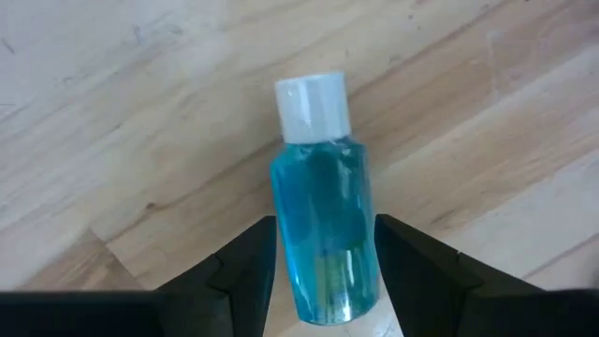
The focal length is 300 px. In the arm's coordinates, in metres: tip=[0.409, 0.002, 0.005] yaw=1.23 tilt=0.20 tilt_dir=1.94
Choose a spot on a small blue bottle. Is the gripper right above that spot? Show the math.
Small blue bottle: pixel (323, 215)
Going straight down, the gripper lands at: (329, 224)
Gap right in the image ~ -0.004 m
Gap up in the image ~ 0.007 m
Image right, in the arm's axes = (cos(yaw), sin(yaw)) = (cos(1.23), sin(1.23)) = (0.334, 0.942)
Image up, in the arm's axes = (-sin(yaw), cos(yaw)) = (-0.942, 0.334)
Move = gap right * image right + gap up * image up = -0.004 * (0.334, 0.942) + 0.007 * (-0.942, 0.334) = (-0.008, -0.001) m
Goal = tip + move = (0.409, 0.002) + (-0.008, -0.001) = (0.401, 0.001) m
Length of the move = sqrt((-0.008)**2 + (-0.001)**2) = 0.008 m
Lined up (within 0.02 m)? 0.008 < 0.02, so yes
